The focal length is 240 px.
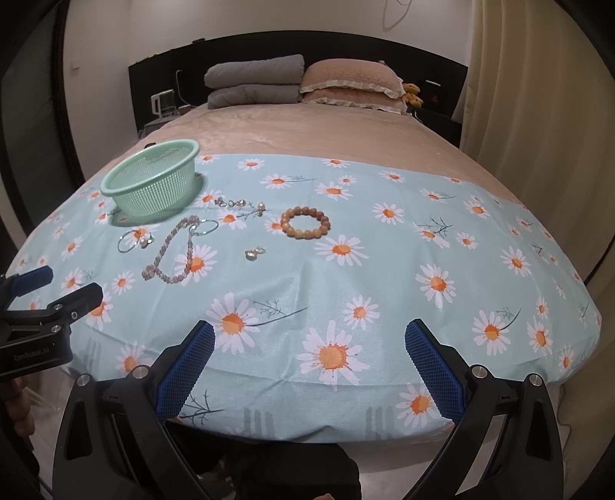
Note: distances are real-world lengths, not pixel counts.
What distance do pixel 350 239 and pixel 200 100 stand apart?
6.575 feet

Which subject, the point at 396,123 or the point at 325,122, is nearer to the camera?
the point at 325,122

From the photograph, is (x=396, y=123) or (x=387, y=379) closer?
(x=387, y=379)

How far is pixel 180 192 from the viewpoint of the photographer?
1.186ft

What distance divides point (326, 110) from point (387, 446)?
1.325 metres

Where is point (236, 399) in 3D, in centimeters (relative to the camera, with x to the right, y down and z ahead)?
(-6.6, 13.3, 18.4)

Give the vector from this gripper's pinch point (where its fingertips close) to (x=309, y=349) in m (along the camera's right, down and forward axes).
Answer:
(0.002, 0.053, 0.085)

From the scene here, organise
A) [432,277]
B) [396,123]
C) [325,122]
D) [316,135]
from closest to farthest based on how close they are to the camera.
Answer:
[432,277] → [316,135] → [325,122] → [396,123]

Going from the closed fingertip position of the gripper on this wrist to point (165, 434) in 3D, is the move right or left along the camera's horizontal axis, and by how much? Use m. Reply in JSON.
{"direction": "left", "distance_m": 0.037}

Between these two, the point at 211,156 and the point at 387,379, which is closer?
the point at 387,379

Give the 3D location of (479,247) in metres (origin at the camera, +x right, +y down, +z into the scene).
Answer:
(0.283, -0.014, 0.314)

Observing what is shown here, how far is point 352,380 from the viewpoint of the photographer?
19.3cm

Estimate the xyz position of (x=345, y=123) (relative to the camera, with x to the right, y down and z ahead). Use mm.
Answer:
(154, -532, 837)

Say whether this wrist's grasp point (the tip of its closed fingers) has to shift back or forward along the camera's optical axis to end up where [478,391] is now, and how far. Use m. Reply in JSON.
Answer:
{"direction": "back", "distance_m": 0.078}

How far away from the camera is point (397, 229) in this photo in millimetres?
338

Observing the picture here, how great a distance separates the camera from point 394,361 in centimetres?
20.2

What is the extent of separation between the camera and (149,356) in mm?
193

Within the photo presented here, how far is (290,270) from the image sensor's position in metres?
0.273

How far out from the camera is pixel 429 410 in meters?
0.166

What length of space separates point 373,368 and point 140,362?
240 mm

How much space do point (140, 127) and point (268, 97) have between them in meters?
1.522

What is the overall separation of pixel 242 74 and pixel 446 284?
155.3 cm

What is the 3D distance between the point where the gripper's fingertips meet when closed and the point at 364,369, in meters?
0.112

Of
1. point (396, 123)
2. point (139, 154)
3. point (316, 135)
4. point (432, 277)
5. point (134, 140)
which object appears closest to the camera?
point (432, 277)

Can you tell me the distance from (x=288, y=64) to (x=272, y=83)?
164 mm

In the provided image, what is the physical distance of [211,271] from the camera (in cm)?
26.7

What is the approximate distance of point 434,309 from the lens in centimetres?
23.9
